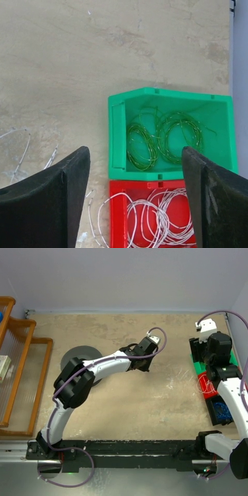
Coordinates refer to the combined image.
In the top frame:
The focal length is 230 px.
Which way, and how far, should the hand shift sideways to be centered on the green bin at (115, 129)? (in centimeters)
3.0 cm left
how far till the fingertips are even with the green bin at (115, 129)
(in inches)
4.6 in
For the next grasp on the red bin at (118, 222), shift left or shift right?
left
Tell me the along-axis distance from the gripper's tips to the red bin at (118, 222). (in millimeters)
5 mm
